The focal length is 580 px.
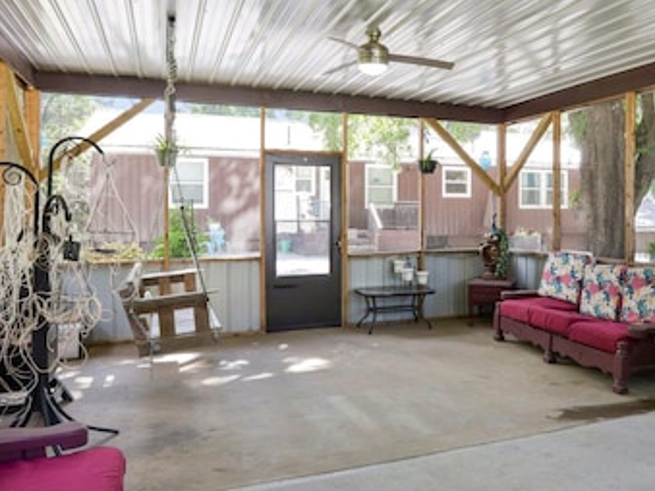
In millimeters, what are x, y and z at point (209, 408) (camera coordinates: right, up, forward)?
(-828, -1202, 4634)

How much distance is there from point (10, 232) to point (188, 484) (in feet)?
7.45

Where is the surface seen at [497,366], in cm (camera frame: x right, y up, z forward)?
(162, -115, 540)

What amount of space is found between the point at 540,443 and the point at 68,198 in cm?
408

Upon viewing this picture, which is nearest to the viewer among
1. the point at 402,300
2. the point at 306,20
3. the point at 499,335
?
the point at 306,20

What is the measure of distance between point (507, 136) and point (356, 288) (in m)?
3.06

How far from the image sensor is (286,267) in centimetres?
745

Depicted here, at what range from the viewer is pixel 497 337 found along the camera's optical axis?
6.43 meters

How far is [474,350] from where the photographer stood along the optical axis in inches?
238

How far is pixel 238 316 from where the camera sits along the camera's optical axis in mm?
7300

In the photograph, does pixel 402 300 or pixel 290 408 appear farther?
pixel 402 300

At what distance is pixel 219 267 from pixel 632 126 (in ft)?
16.1

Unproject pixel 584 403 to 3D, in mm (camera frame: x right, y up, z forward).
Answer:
(1975, -1221, 4255)

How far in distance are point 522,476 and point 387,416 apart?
1.27 metres

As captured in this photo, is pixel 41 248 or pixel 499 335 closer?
pixel 41 248

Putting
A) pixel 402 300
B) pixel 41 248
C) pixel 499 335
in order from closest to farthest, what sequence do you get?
pixel 41 248 < pixel 499 335 < pixel 402 300

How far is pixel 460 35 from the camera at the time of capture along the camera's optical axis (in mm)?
4698

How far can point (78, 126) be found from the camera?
7195 mm

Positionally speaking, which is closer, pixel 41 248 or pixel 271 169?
pixel 41 248

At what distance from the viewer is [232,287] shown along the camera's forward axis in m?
7.30

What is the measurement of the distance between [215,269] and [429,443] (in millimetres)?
4186

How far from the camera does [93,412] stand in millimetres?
4693

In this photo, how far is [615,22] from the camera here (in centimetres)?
409
